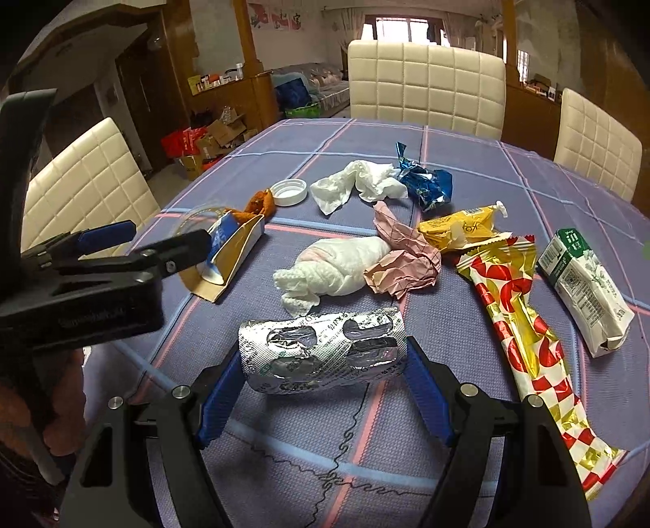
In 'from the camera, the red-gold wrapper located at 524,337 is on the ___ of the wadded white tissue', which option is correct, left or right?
right

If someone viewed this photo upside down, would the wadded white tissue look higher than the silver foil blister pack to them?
no

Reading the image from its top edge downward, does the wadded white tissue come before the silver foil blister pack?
yes

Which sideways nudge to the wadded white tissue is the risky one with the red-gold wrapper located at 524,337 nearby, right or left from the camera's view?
right

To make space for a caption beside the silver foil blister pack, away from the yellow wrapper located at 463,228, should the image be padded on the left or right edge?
left

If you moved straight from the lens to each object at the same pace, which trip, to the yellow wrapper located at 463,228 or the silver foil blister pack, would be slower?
the yellow wrapper

